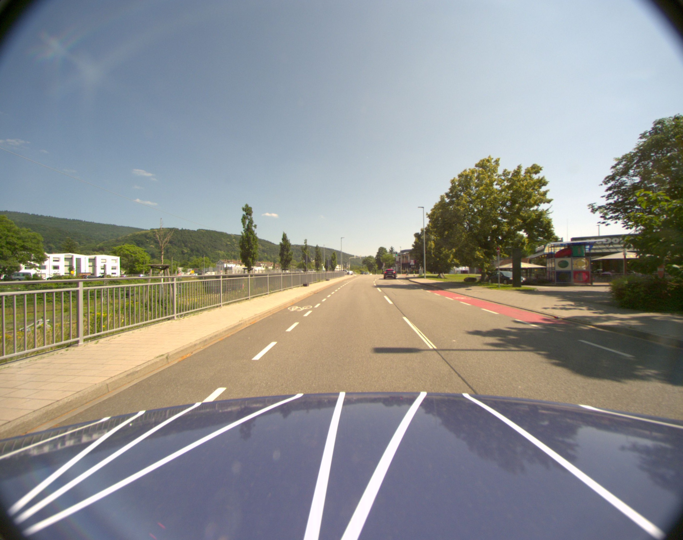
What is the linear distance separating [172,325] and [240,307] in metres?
3.47

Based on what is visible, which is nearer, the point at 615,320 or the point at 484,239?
the point at 615,320

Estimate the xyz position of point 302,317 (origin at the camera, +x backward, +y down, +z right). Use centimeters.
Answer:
(-875, 163, -147)

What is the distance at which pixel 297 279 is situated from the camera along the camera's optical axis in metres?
20.9

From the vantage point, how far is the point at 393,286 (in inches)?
885

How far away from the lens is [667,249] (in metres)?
7.68

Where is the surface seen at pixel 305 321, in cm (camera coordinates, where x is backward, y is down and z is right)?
(-799, 162, -123)

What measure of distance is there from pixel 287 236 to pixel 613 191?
77.7 feet

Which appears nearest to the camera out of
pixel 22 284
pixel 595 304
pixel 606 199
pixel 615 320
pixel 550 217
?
pixel 615 320

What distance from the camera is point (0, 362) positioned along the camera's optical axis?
14.0 feet

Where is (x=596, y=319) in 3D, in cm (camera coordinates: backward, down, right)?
(-730, 144, 771)

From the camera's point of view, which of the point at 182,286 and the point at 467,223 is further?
the point at 467,223

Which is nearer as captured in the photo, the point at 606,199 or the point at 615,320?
the point at 615,320

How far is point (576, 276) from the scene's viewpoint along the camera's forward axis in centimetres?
2210

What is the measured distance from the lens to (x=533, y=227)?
18717 mm

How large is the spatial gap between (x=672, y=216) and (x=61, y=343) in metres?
18.3

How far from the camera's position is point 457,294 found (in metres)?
15.3

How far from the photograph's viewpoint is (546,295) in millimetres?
13645

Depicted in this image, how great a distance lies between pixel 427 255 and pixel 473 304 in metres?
31.3

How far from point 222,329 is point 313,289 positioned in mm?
12746

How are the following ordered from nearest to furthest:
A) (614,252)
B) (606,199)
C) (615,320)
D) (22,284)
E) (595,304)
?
(615,320) → (595,304) → (606,199) → (614,252) → (22,284)

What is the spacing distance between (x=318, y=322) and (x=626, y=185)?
20.0 metres

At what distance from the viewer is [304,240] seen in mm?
30535
